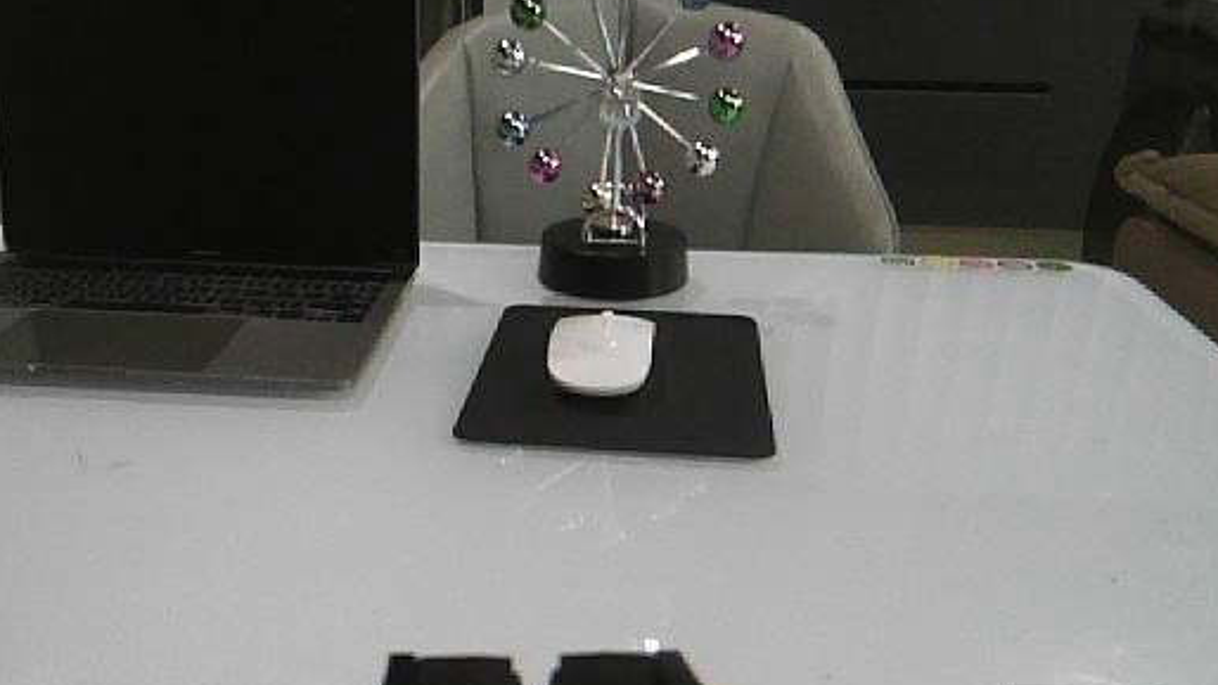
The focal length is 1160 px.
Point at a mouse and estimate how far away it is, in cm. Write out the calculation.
Location: (598, 349)
Edges: (546, 354), (652, 354)
Size in pixels = 652 - 546 = 106 px
Actual size ≈ 5.9 cm
Depth = focal length × actual size / size in pixels = 1160 × 5.9 / 106 = 64.6 cm
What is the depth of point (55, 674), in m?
0.427
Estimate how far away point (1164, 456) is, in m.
0.554
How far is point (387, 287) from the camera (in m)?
0.799
